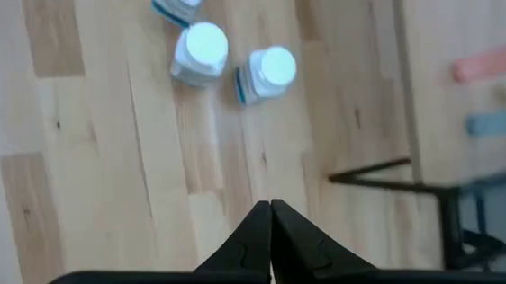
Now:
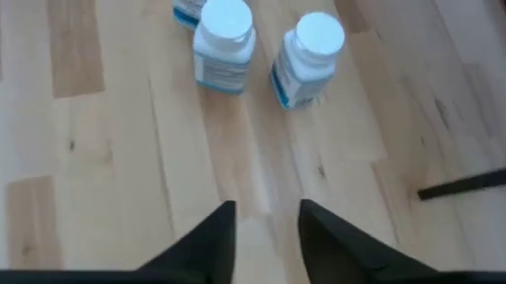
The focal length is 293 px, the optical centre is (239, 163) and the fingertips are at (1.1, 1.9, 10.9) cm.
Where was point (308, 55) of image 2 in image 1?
[267, 83]
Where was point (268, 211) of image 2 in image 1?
[222, 186]
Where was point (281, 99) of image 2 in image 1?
[240, 98]
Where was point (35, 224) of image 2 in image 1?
[31, 192]
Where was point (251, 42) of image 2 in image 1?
[223, 62]
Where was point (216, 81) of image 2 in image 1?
[189, 80]
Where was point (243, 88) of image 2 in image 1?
[210, 84]
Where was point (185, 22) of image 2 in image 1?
[164, 15]
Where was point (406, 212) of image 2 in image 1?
[317, 189]
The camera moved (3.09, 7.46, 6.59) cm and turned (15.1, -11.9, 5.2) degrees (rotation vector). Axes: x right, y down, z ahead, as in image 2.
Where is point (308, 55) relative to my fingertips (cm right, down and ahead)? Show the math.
Same point in image 1: (267, 83)
Lens distortion: small
With the camera's turn undone = (267, 83) rotated by (-15.1, 11.9, -5.2) degrees = (325, 156)
Disparity in y = 156 - 55 = 101 px
Pixels from centre = 156 - 163 = -7 px
Depth = (focal length * move down - pixels from centre * move ahead) / disparity = (293 * 7.46 - (-7) * 6.59) / 101 = (2185.78 - (-46.13)) / 101 = 2231.91 / 101 = 22.1 cm
Right of the camera = (x - centre x) * depth / focal length = (308 - 239) * 22.1 / 293 = 5.2 cm
Down from the camera = (y - centre y) * depth / focal length = (55 - 163) * 22.1 / 293 = -8.1 cm
From the fingertips = (right, down, depth) - fingertips = (5.2, -8.1, 22.1) - (1.1, 1.9, 10.9) = (4.1, -10.0, 11.2) cm
Between the fingers? no
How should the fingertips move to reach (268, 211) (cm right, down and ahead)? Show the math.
Same point in image 1: (222, 186)
Lens distortion: small
With the camera's turn undone = (222, 186) rotated by (-15.1, 11.9, -5.2) degrees = (290, 267)
Disparity in y = 267 - 211 = 56 px
Pixels from centre = 267 - 163 = 104 px
Depth = (focal length * move down - pixels from centre * move ahead) / disparity = (293 * 7.46 - 104 * 6.59) / 56 = (2185.78 - 685.36) / 56 = 1500.42 / 56 = 26.8 cm
Right of the camera = (x - centre x) * depth / focal length = (268 - 239) * 26.8 / 293 = 2.7 cm
Down from the camera = (y - centre y) * depth / focal length = (211 - 163) * 26.8 / 293 = 4.4 cm
From the fingertips = (right, down, depth) - fingertips = (2.7, 4.4, 26.8) - (1.1, 1.9, 10.9) = (1.6, 2.5, 15.9) cm
Between the fingers? no
